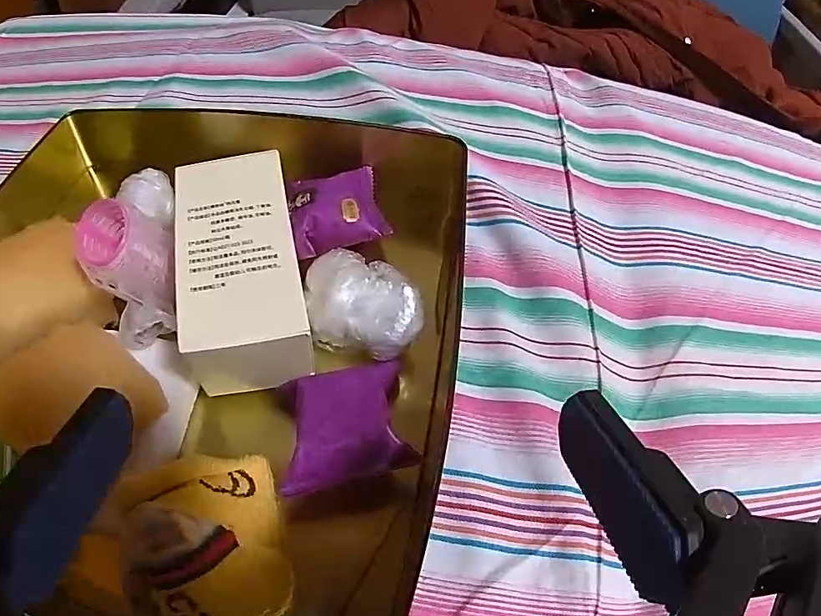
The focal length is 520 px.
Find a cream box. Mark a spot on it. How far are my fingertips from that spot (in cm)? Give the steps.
Where the fingertips would meet: pixel (348, 383), depth ~ 12.9 cm
Cream box: pixel (240, 276), depth ~ 19.8 cm
Forward = object depth - fingertip depth = 19.8 - 12.9 = 6.9 cm
Right of the fingertips ~ -4.1 cm
Down from the fingertips ~ -2.3 cm
Total distance = sqrt(forward**2 + right**2 + down**2) = sqrt(6.9**2 + (-4.1)**2 + (-2.3)**2) = 8.3 cm
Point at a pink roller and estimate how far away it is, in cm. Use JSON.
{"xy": [119, 245], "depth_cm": 20.0}
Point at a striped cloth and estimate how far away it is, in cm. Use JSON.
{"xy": [724, 289], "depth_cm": 26.1}
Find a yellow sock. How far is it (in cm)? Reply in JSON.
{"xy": [201, 548], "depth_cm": 13.5}
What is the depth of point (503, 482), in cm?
19.8
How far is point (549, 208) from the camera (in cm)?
30.4
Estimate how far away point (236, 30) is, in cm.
48.1
